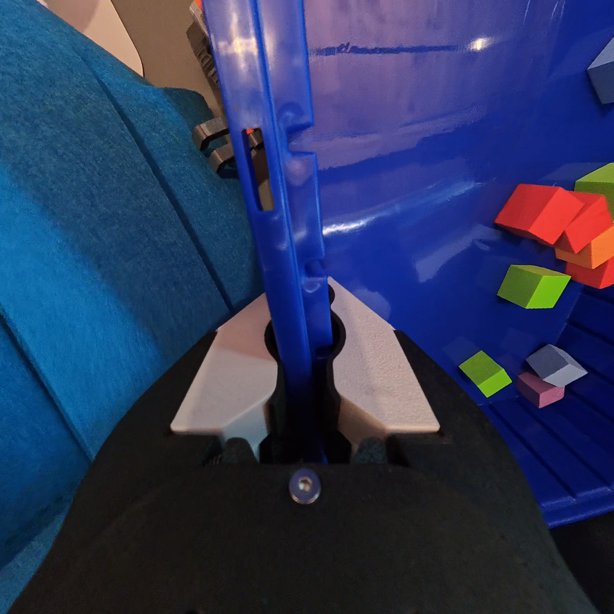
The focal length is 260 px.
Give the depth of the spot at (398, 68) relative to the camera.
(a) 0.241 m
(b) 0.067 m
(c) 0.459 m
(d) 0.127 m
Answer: d
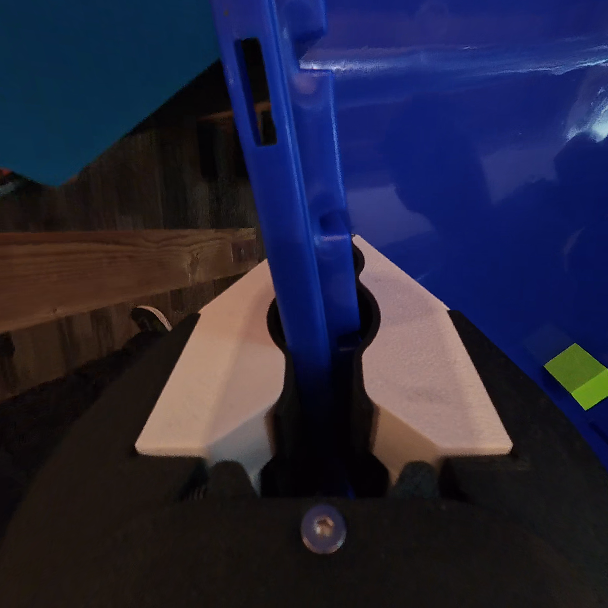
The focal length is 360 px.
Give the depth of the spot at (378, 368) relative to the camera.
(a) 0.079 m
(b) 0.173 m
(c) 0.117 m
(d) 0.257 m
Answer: a
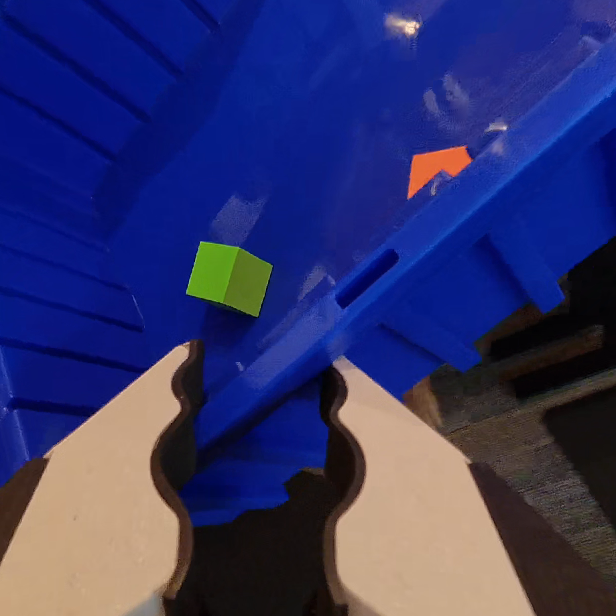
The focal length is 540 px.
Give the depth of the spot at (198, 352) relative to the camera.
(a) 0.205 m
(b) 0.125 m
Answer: b
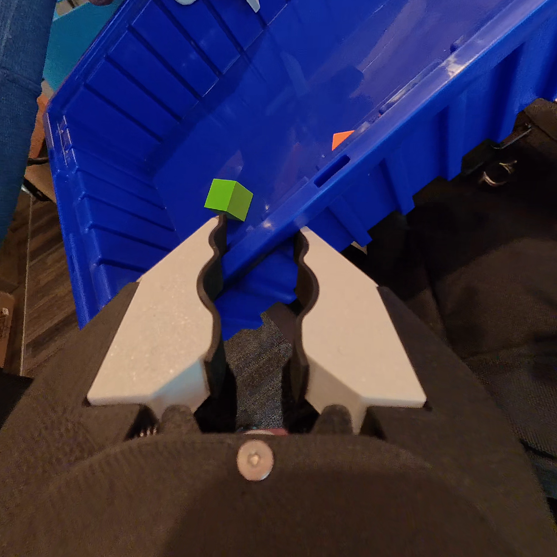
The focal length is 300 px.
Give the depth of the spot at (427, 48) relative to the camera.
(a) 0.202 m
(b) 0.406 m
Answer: a
